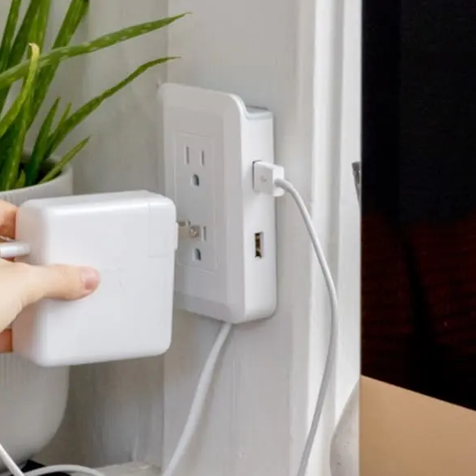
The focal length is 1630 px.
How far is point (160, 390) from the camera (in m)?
0.952
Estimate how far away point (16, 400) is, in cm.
90.6
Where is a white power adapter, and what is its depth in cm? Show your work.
Pixel: (220, 203)
Endpoints: (203, 89), (236, 322)
Size in pixels = √((236 - 203)² + (322 - 89)²) = 235 px
Actual size ≈ 12.4 cm
Depth = focal length × actual size / size in pixels = 1630 × 12.4 / 235 = 86.0 cm
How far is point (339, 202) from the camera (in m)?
0.835
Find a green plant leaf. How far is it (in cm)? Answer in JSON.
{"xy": [21, 71], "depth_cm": 86.0}
